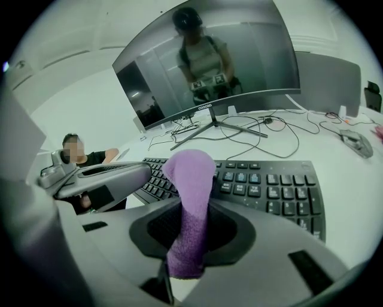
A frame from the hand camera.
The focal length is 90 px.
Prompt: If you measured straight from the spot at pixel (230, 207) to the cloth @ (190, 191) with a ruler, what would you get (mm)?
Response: 44 mm

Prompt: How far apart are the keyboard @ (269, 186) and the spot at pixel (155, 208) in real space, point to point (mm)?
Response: 133 mm

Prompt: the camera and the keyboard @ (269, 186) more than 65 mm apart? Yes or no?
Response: yes

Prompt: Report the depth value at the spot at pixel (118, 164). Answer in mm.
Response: 105 mm

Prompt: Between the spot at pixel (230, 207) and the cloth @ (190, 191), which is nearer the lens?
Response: the spot at pixel (230, 207)

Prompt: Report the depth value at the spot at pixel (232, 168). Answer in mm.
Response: 137 mm

